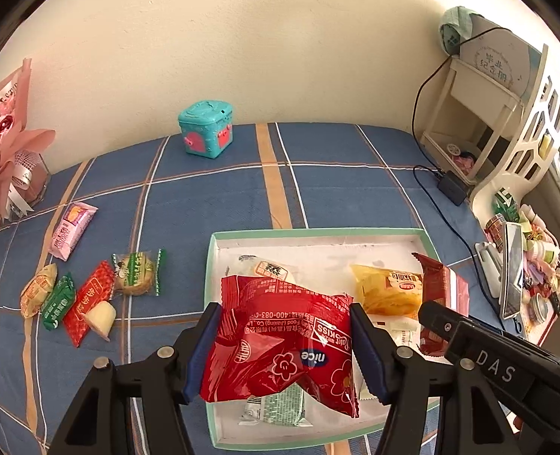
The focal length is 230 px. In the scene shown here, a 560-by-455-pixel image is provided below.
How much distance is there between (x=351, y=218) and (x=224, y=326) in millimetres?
269

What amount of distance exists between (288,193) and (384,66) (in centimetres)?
42.6

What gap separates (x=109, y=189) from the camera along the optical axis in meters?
0.334

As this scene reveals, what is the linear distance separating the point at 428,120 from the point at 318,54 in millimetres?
385

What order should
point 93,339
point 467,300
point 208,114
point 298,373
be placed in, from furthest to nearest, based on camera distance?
point 208,114, point 93,339, point 467,300, point 298,373

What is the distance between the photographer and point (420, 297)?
0.207 meters

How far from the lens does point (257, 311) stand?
0.090 metres

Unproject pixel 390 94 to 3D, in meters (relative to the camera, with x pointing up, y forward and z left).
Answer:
(0.350, 0.475, -0.280)

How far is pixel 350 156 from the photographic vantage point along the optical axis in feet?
1.367

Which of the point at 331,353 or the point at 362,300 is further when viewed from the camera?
the point at 362,300

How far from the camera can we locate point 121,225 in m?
0.291

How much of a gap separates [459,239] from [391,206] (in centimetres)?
15.2

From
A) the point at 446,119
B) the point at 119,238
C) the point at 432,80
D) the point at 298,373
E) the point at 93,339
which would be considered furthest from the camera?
the point at 446,119

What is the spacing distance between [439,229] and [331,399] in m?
0.368

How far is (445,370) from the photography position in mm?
56

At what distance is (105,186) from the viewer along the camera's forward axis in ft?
1.114

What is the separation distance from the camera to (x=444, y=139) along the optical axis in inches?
22.33

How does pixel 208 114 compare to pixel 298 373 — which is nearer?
pixel 298 373

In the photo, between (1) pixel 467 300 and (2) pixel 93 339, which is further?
(2) pixel 93 339

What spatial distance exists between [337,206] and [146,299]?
28.8 cm

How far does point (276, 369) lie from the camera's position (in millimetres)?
78

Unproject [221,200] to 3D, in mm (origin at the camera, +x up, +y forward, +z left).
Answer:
(40, 326, 84)

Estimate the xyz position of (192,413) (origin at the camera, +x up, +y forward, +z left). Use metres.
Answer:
(-0.184, 0.163, 0.090)
